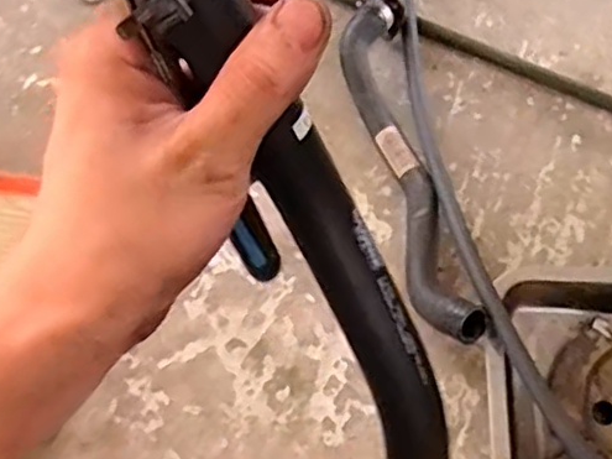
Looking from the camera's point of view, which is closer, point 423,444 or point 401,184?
point 423,444

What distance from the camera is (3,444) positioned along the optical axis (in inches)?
9.15

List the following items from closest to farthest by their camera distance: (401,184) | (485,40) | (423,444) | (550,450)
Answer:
(423,444) → (550,450) → (401,184) → (485,40)

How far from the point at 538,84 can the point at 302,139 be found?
59.0 cm

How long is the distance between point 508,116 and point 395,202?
15.1cm

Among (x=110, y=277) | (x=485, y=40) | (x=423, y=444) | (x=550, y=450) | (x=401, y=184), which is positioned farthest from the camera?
(x=485, y=40)

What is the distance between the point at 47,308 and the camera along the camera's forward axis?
0.226 metres

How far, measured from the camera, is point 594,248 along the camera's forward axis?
0.699 metres

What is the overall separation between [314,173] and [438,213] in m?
0.437

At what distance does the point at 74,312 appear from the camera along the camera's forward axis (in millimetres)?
226

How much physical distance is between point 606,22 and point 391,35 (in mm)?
226

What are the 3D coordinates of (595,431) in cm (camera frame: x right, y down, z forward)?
(22.9, 16.0, 61.5)

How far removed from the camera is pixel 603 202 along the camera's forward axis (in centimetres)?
72.5

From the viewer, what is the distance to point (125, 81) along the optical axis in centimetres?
23.6

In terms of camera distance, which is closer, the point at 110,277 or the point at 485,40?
the point at 110,277

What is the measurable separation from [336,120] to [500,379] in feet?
0.966

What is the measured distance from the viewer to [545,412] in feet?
2.043

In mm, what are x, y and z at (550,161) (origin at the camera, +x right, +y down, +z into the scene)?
(234, -65, 748)

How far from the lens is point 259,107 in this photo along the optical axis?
0.745 feet

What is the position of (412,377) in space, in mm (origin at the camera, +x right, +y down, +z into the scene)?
(40, 55, 290)

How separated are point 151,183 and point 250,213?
8.3 centimetres

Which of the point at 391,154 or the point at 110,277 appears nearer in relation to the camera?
the point at 110,277

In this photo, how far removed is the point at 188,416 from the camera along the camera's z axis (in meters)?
0.641
